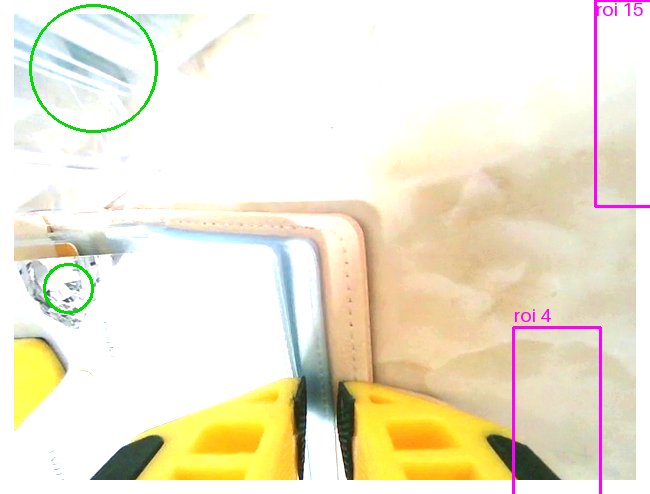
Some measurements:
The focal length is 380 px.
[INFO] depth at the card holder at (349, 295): 8.2 cm
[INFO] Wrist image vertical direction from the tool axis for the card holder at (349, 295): up
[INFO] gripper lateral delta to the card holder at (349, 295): right by 0.5 cm
